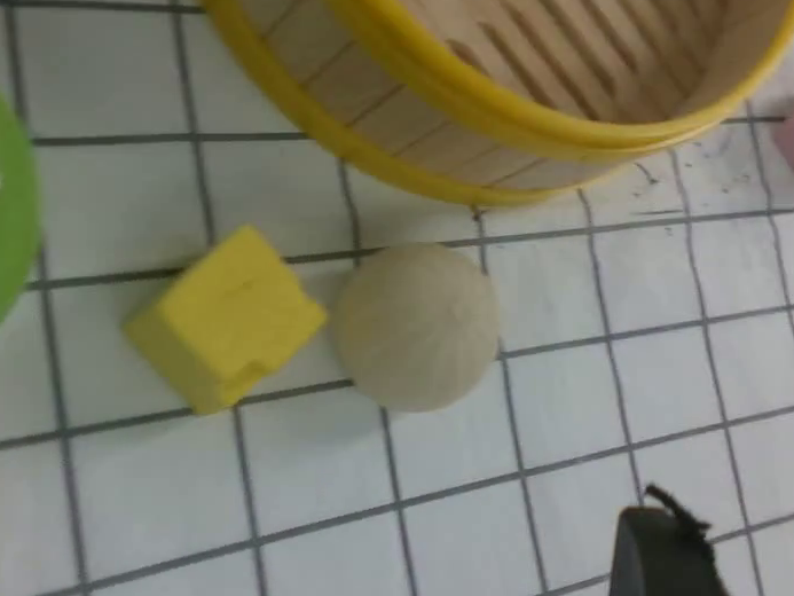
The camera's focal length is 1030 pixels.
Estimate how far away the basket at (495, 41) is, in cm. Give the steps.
True span ≈ 18.1 cm
Opposite edges: (234, 52), (783, 52)
Apparent span = 783 − 234 = 549 px
Depth = focal length × true span ÷ apparent span = 1030 × 18.1 ÷ 549 = 34.0 cm
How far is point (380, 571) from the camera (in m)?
0.312
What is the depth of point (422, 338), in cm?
29.8
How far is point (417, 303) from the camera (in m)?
0.298
